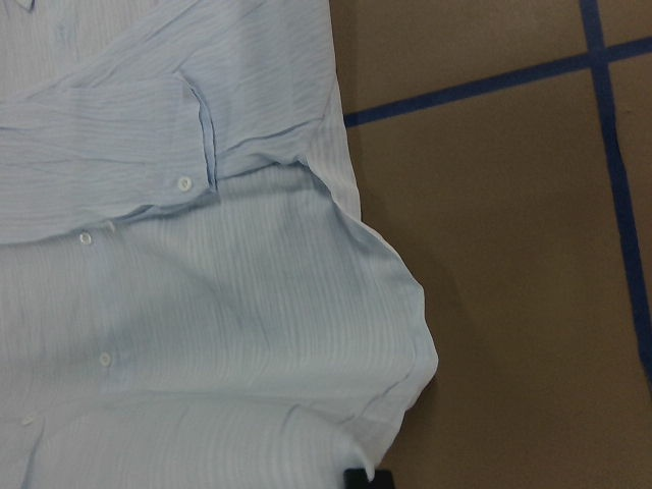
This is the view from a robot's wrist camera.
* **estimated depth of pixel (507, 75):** 12.4 in
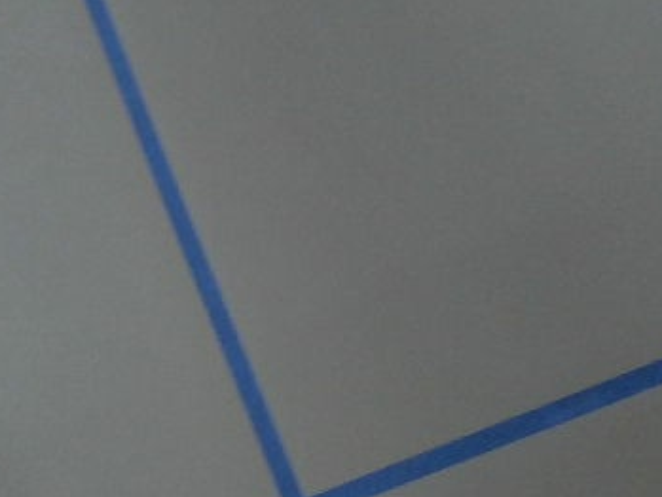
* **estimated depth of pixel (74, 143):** 17.5 in
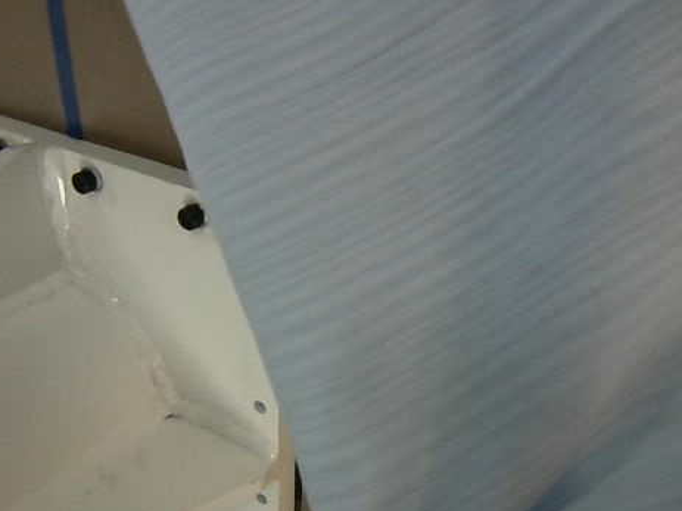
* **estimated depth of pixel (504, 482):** 6.7 in
